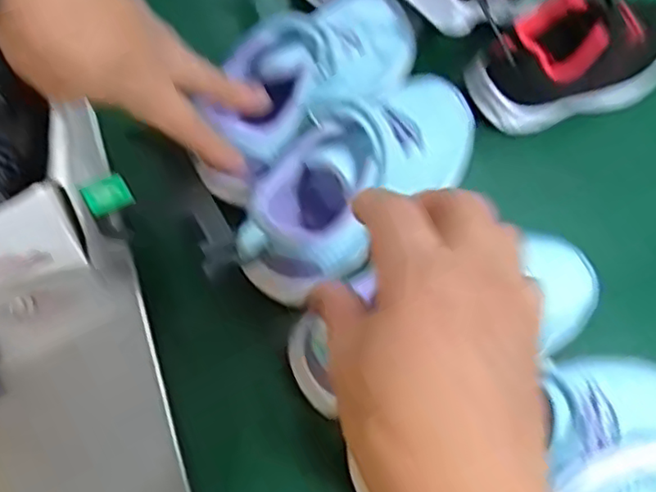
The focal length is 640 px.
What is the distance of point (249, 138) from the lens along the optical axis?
14.69 inches

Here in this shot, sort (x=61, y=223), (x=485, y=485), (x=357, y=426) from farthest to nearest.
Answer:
(x=61, y=223) > (x=357, y=426) > (x=485, y=485)

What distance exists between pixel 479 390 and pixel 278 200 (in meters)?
0.227

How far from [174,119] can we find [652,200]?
1.211 feet

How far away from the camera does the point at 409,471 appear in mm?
173

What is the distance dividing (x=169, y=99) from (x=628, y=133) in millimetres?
360

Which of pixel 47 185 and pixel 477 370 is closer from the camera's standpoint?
pixel 477 370

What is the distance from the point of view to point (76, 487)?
17.74 inches

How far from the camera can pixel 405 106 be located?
1.332 feet

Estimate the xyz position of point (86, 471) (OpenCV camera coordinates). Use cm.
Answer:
(-17.8, 16.7, 45.5)

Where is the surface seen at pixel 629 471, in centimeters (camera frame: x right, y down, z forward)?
(14.3, 10.8, 31.4)

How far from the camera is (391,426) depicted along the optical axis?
0.183m

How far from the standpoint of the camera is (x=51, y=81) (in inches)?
10.58

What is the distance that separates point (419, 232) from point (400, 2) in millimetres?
276

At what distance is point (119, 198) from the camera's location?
0.329m

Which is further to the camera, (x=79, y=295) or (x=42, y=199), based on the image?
(x=79, y=295)

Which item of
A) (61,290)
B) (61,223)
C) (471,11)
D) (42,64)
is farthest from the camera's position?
(471,11)

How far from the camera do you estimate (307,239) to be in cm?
34.2

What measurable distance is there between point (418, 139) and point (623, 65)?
17.7 centimetres

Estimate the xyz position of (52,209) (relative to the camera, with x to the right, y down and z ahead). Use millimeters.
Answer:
(-133, -18, 301)

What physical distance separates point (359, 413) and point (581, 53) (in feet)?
1.061

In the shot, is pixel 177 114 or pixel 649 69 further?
pixel 649 69

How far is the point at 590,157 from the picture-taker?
500 mm
